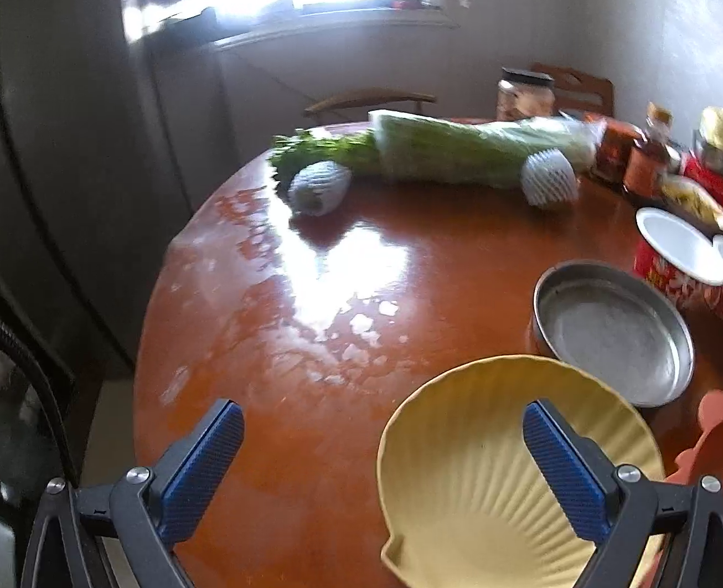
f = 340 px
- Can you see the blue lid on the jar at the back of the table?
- There is a jar at the back, but its lid is black rather than blue.
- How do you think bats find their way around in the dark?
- Many bats make high-pitched calls and listen for the echoes, which is called echolocation.
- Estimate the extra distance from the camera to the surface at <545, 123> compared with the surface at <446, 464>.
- approx. 211 mm
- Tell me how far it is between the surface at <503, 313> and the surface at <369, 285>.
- approx. 103 mm
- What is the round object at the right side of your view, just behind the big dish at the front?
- It is a shallow, round grey metal pan.
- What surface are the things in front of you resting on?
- A shiny reddish-brown table
